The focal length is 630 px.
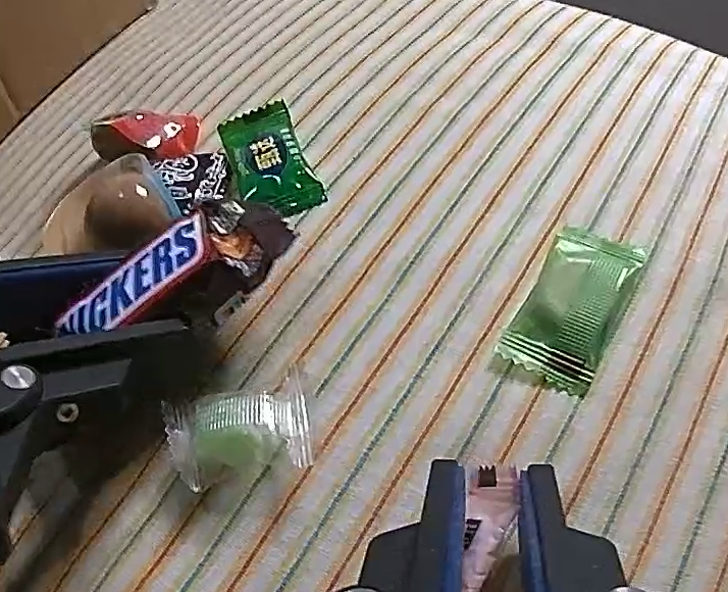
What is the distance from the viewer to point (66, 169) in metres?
0.23

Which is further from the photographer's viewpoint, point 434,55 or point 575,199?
point 434,55

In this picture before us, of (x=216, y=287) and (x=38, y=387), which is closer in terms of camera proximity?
(x=38, y=387)

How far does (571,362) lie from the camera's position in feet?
0.48

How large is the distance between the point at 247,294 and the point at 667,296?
0.353 ft

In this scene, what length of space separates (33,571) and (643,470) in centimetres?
15.5

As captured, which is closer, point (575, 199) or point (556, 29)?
point (575, 199)

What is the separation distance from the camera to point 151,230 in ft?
0.59

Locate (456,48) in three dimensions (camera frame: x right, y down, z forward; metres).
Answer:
(0.032, -0.094, 0.225)

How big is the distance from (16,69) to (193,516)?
0.21 m

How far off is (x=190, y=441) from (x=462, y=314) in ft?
0.25

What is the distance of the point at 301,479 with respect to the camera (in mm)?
143

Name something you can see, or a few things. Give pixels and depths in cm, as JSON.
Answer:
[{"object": "pink candy wrapper", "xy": [486, 508], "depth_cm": 12.8}, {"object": "light green packet", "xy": [576, 307], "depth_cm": 15.1}]

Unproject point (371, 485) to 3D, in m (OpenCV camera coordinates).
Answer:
(0.001, 0.043, 0.139)

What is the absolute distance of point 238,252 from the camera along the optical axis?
151 millimetres

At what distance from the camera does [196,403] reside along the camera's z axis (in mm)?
152

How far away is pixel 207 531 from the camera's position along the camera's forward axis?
0.14 meters

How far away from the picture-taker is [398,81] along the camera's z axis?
0.22 m
